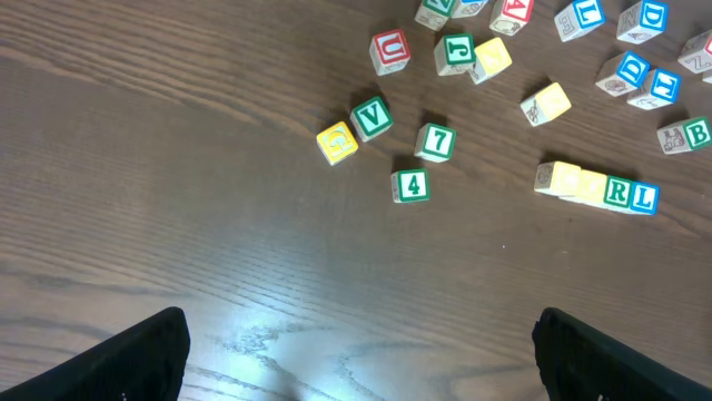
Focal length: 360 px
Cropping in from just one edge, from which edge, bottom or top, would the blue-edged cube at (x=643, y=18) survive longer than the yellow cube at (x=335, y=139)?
Bottom
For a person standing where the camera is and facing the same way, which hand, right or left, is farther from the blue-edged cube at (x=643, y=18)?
Left
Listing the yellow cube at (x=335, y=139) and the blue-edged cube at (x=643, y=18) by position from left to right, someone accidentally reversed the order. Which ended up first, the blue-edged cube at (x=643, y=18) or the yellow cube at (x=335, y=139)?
The blue-edged cube
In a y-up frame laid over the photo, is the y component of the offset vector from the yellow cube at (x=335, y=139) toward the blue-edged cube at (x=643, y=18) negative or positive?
Positive
